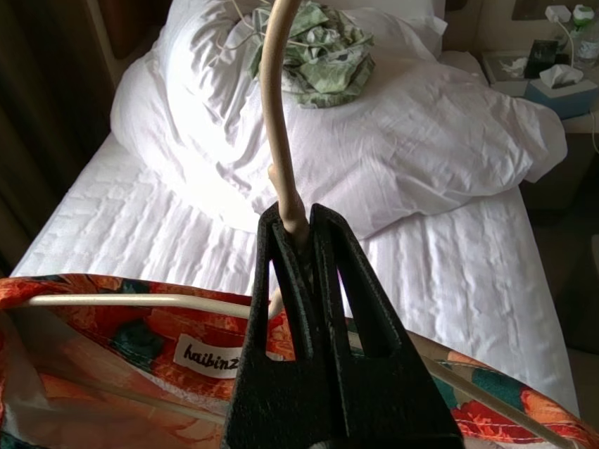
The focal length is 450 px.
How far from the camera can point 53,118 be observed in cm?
183.6

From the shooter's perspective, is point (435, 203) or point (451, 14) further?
point (451, 14)

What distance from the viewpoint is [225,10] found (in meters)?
0.991

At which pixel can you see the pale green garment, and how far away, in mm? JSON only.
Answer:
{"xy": [326, 53], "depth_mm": 912}

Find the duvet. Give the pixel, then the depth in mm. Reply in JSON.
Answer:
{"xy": [417, 137], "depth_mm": 957}

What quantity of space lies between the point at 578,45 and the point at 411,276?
1177 millimetres

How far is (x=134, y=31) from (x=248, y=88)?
748 millimetres

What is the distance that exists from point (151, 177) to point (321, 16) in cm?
60.7

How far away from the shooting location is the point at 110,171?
125.0 centimetres

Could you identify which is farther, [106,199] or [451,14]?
[451,14]

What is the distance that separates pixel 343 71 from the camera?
2.946ft

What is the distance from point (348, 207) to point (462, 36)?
3.361 ft

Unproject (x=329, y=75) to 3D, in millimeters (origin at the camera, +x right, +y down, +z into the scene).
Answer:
(57, -292, 899)

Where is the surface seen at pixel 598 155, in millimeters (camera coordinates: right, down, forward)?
(1020, -234, 1608)

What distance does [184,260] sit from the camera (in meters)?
1.014

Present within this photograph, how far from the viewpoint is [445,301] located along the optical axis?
88.7 cm

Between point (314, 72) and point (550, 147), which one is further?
point (550, 147)

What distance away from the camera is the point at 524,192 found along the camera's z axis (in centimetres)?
171.7

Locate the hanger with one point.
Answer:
[136,299]

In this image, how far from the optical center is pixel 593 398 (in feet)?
4.357
